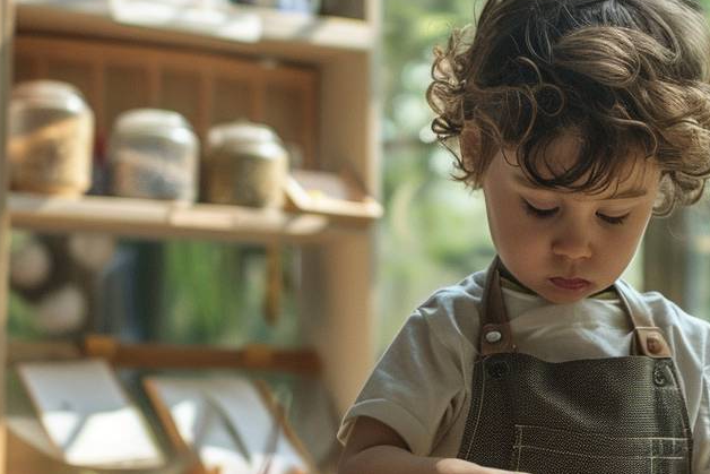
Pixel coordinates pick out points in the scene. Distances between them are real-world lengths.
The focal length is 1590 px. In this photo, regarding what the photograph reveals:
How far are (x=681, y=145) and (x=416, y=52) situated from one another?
1.68 m

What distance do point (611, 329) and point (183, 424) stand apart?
1233 mm

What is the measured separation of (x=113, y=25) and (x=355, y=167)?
51cm

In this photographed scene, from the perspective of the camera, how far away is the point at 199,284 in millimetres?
3015

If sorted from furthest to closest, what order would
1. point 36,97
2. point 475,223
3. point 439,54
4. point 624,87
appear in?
point 475,223 → point 36,97 → point 439,54 → point 624,87

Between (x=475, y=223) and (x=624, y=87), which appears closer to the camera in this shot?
(x=624, y=87)

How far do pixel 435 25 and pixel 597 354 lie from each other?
1.66 metres

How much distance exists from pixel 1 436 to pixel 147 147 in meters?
0.52

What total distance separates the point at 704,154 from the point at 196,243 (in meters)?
1.52

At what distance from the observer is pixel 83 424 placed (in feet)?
8.72

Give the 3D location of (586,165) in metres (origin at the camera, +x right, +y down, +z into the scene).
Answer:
(0.22, -0.07, 1.52)

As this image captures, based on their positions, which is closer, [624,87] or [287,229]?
[624,87]

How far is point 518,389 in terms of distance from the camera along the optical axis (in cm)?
159

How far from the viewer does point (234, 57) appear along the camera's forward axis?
3016 mm

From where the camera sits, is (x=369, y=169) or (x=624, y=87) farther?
(x=369, y=169)

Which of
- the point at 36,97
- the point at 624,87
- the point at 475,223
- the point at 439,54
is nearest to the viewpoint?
the point at 624,87

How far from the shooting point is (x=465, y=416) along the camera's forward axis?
5.26ft

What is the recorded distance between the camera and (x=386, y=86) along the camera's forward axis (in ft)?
10.7

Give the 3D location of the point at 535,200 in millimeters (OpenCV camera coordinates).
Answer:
(176, -35, 1551)

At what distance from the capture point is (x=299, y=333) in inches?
121

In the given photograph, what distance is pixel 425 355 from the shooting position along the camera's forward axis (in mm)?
1624

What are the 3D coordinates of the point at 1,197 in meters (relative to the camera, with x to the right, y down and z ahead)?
(-0.55, -0.06, 2.52)

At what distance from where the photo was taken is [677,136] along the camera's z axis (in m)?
1.59
